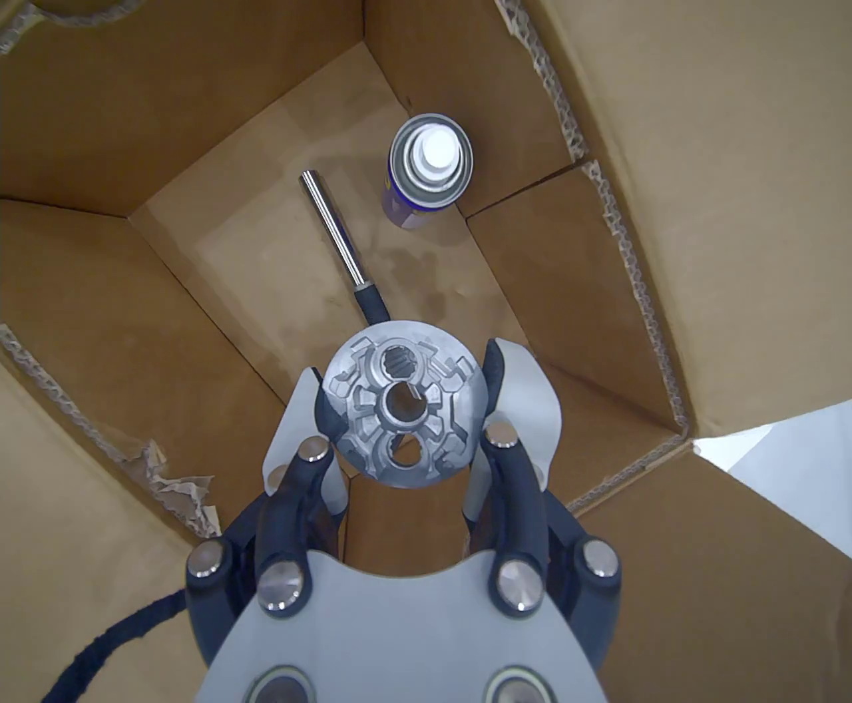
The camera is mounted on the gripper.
Query: How far away from the viewer does the black grip sit?
Result: Approximately 25.6 centimeters.
Query: Looking at the white cap, how wide is it?
Result: 2.3 centimeters wide.
Query: The open brown cardboard box or the white cap, farther from camera?
Result: The white cap is deeper.
Query: What's the z-distance of the round grey cast-metal disc from the camera?
Result: Its depth is about 11.1 centimeters.
